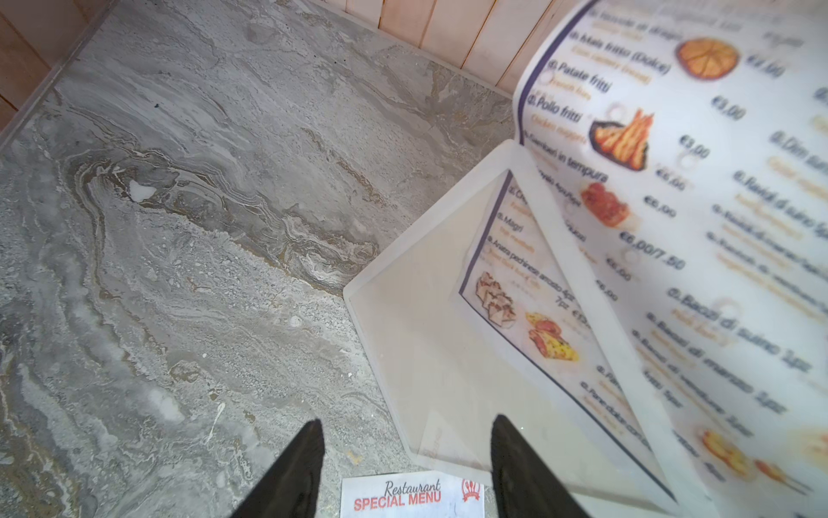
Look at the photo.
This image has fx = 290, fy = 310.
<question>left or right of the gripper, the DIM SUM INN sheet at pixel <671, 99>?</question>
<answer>right</answer>
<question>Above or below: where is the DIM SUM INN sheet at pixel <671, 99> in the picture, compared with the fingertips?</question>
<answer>above</answer>
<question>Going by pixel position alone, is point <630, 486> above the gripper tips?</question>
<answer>no</answer>
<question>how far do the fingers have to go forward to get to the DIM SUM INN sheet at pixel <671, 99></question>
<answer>4 centimetres</answer>
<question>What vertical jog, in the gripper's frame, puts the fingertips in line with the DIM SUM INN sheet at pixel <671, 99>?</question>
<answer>up by 9 centimetres</answer>
